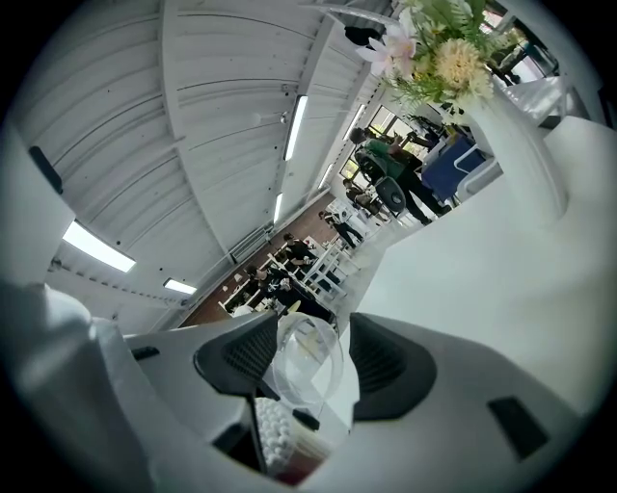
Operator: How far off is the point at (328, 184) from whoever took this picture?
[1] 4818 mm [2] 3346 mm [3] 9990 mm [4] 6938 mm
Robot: [1] 4818 mm
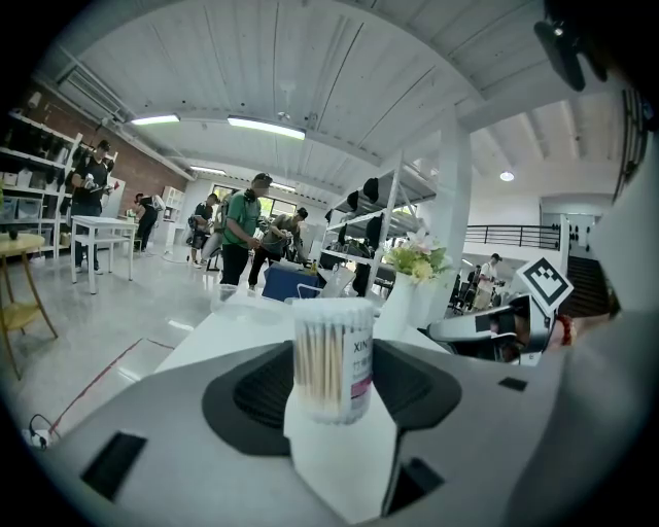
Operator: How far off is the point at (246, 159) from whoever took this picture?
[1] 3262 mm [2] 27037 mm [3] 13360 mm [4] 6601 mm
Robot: [1] 3262 mm
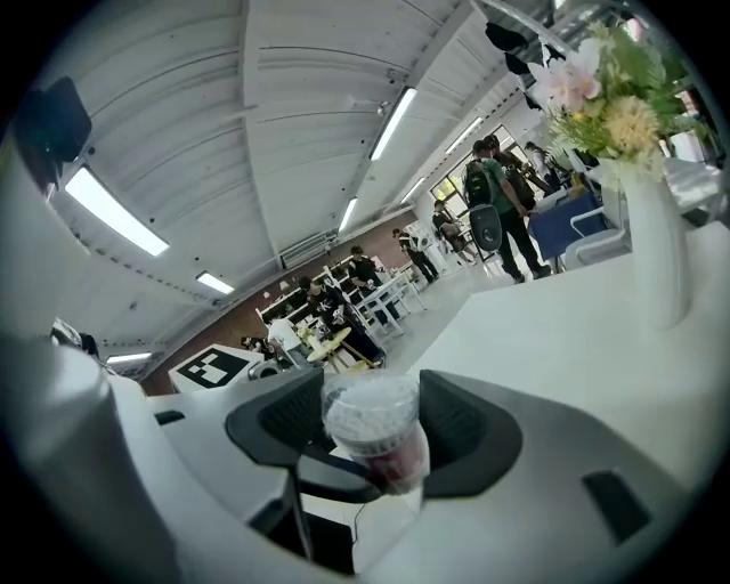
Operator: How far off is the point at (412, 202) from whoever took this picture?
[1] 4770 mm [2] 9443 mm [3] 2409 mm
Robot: [1] 4770 mm
